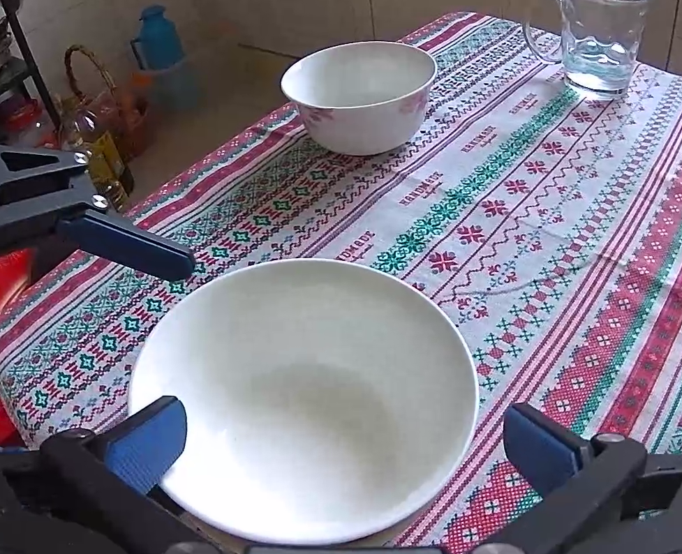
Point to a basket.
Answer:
(93,100)

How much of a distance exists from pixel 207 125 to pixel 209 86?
19.5 cm

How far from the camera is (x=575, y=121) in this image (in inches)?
14.47

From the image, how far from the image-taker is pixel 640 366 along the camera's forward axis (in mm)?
221

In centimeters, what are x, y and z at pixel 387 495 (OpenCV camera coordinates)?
(1.4, 6.6, 14.6)

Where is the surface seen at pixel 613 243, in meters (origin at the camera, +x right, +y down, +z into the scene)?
(0.160, -0.020, 0.276)

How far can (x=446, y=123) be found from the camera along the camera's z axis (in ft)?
1.26

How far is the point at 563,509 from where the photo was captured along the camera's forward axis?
2.60 inches

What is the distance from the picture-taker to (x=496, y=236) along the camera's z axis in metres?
0.29

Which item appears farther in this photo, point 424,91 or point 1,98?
point 1,98

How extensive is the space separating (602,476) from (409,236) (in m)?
0.24

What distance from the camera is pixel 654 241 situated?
0.27 m

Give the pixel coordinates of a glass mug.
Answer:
(599, 34)

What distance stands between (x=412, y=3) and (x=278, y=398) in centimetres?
119.6

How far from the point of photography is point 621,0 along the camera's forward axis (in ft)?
1.02

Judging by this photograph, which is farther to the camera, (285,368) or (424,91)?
(424,91)

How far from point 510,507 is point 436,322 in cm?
9.2

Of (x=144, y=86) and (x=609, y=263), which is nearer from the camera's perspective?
(x=609, y=263)

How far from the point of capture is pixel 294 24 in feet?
4.73
